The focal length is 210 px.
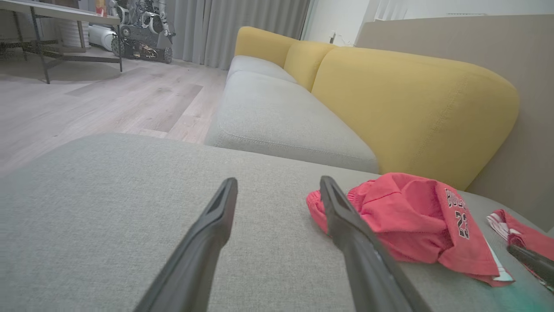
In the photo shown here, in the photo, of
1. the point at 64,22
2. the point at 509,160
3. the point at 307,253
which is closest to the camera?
the point at 307,253

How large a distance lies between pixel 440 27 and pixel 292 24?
2746 mm

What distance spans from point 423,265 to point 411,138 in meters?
0.503

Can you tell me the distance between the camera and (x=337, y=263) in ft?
0.769

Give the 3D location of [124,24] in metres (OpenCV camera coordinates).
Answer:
(-1.815, -1.670, 2.402)

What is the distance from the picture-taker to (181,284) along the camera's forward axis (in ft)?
0.193

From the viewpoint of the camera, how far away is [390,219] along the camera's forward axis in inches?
9.42

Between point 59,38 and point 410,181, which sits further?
point 59,38

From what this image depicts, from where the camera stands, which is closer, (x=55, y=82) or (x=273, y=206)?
(x=273, y=206)

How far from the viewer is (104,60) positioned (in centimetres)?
180.3

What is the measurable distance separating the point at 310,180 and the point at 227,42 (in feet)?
11.514

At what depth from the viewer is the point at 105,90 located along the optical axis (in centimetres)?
146.9

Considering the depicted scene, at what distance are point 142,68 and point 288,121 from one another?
232.5 cm

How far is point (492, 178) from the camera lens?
67.8cm

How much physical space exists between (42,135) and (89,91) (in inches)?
26.62

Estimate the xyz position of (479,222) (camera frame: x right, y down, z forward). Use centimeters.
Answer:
(39.3, 11.0, 39.5)

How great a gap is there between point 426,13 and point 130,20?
3.279 m

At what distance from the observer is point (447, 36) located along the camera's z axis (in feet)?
2.999

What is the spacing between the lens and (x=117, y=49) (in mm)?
2401

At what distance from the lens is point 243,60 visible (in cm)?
202.0

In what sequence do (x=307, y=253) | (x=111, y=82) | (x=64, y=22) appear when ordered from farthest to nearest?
(x=64, y=22), (x=111, y=82), (x=307, y=253)

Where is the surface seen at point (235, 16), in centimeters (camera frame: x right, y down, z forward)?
(-61.4, -218.8, 304.8)

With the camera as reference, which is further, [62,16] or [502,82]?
[62,16]
